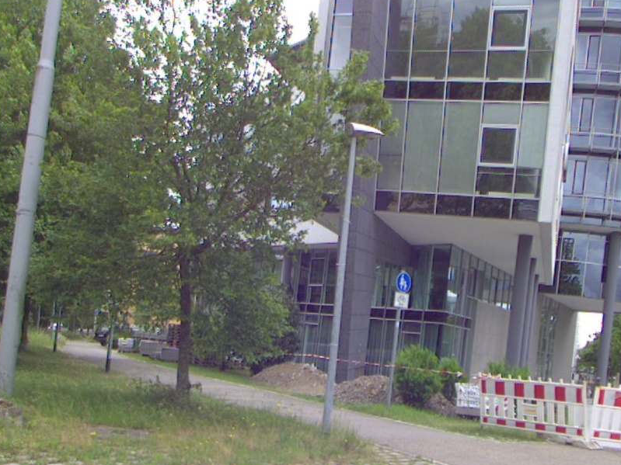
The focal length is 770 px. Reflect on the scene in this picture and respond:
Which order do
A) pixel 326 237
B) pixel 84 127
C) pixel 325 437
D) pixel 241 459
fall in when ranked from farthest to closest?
1. pixel 326 237
2. pixel 84 127
3. pixel 325 437
4. pixel 241 459

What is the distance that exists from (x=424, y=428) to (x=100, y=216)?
22.4ft

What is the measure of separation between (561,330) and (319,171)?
4783cm

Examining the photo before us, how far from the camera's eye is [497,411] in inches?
631

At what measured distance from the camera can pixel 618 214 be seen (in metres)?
43.7

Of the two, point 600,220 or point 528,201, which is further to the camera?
point 600,220

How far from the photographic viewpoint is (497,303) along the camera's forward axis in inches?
1531

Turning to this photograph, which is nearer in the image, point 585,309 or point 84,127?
point 84,127

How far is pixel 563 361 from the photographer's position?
5515cm

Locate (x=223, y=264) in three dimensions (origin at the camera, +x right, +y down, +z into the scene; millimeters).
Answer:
(-1311, 476, 11642)

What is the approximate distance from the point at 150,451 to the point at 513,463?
469 centimetres

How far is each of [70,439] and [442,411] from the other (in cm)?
1144

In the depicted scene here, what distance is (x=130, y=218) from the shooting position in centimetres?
1083

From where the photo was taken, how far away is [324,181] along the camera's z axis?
33.5 feet

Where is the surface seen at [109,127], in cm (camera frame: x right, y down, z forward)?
(-252, -125, 991)

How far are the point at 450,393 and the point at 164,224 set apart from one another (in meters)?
11.2

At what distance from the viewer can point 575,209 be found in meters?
44.1

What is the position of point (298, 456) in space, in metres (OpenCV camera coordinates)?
(-0.13, 2.37, 8.23)

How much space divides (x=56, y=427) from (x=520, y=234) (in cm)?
2241

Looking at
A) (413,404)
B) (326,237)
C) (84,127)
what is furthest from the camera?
(326,237)

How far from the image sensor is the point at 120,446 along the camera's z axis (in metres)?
7.85

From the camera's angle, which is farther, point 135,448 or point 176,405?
point 176,405

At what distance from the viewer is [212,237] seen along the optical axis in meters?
11.4
